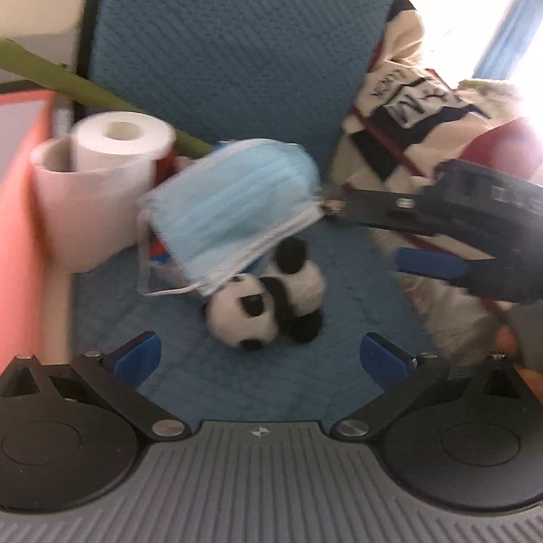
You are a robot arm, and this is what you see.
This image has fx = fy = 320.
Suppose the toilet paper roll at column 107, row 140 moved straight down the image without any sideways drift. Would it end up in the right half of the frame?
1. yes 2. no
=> 2
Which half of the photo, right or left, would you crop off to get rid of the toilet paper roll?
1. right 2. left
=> 2
